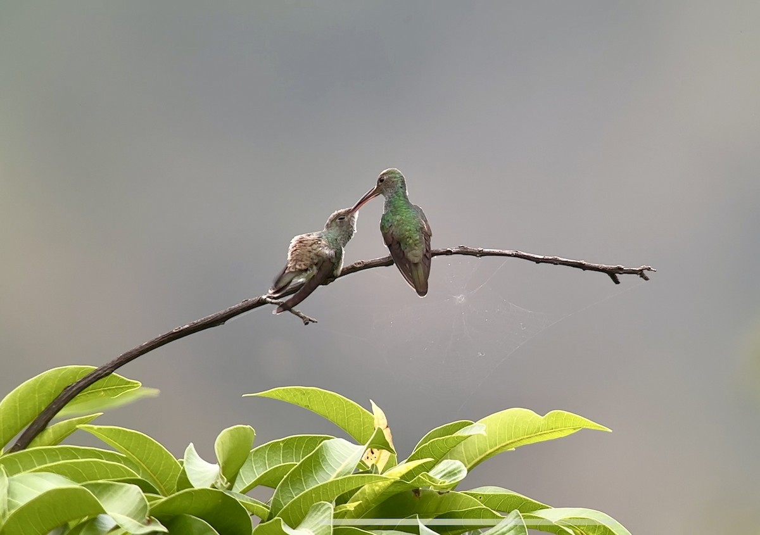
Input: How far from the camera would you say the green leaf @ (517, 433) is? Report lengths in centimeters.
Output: About 54.7 cm
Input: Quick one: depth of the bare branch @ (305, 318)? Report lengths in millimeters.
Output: About 591 mm
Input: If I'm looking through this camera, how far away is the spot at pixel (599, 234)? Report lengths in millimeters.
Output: About 875 mm
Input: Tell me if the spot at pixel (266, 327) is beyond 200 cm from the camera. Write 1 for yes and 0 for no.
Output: 0
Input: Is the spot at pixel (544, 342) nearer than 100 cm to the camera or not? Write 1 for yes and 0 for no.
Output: 1
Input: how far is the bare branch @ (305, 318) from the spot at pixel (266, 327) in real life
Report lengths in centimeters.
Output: About 27.4 cm
